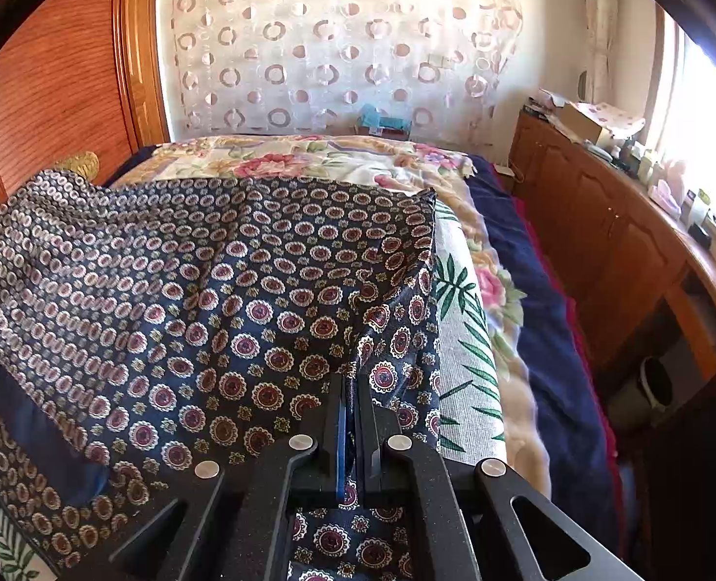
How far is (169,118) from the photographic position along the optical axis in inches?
63.94

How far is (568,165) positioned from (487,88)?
74.2cm

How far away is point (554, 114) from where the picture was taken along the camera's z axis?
1.195 metres

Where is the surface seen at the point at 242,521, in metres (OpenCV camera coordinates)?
(-0.024, 0.048, 0.046)

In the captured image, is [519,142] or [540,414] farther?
[519,142]

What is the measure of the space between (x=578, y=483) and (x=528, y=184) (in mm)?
1599

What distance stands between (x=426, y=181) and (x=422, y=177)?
0.088 feet

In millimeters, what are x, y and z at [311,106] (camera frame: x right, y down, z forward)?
(-278, -1139, 1628)

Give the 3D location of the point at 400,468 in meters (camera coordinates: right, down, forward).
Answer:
(0.012, 0.047, 0.071)

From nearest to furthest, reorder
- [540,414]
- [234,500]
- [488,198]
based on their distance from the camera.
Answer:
[234,500], [540,414], [488,198]

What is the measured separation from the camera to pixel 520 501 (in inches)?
2.10

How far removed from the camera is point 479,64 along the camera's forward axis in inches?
52.06

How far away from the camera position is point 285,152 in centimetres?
104.8

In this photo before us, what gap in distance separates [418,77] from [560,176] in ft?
3.175

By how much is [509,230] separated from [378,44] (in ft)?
4.547

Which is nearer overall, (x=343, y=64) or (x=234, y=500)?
(x=234, y=500)

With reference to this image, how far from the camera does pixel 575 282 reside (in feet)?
3.576

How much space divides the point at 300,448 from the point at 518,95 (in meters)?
2.120

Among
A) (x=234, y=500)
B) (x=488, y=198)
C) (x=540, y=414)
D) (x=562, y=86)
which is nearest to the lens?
(x=234, y=500)

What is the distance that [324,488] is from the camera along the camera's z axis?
0.209 feet

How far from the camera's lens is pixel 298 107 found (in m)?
1.631

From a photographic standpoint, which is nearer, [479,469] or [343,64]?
[479,469]

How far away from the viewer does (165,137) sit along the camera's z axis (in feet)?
5.427
